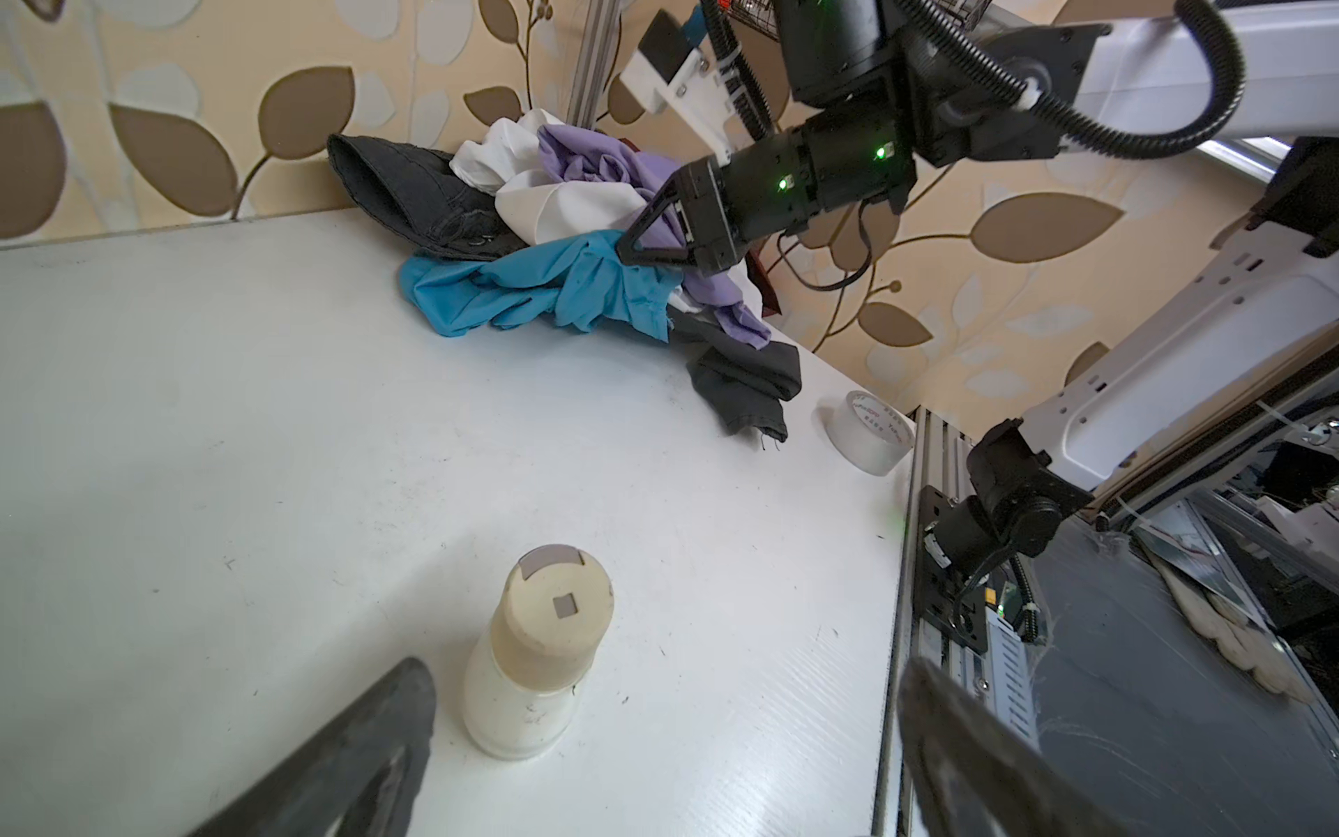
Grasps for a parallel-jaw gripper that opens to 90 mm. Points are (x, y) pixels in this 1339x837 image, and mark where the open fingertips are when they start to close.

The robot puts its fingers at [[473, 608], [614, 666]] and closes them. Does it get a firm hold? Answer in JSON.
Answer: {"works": true}

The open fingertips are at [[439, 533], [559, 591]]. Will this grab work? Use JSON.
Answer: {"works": false, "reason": "finger_hits_object"}

